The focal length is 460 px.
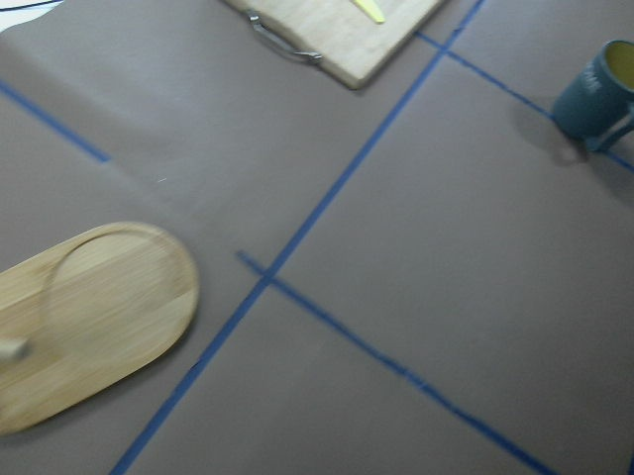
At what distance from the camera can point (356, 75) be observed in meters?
0.559

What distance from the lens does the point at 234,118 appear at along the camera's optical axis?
0.522 m

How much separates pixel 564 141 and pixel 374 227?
0.980 ft

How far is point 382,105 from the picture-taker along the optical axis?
566 millimetres

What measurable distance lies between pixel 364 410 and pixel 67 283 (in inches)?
11.35

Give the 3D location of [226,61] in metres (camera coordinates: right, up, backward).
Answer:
(-0.109, 0.214, -0.553)

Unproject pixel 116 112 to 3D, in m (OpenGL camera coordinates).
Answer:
(-0.217, 0.139, -0.498)

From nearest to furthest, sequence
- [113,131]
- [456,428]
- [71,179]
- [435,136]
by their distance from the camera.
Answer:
[456,428]
[71,179]
[113,131]
[435,136]

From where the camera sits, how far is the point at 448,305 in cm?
47.4

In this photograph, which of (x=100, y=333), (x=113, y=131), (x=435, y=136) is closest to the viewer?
(x=100, y=333)

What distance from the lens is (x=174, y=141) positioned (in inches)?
19.55

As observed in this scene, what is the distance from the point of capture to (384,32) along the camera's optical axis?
59.8 centimetres

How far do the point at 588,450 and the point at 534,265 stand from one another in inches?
7.44

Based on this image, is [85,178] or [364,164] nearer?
[85,178]

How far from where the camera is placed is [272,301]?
44.3cm

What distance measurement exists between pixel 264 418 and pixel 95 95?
38.3 cm

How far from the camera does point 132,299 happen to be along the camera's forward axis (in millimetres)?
413

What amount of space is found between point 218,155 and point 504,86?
394mm

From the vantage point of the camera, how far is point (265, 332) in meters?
0.430

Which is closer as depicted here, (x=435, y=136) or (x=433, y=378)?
(x=433, y=378)

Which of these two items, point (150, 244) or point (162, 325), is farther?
point (150, 244)

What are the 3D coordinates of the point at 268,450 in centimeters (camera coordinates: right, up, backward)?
(-4.1, -17.9, -39.0)

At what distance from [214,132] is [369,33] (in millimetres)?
247
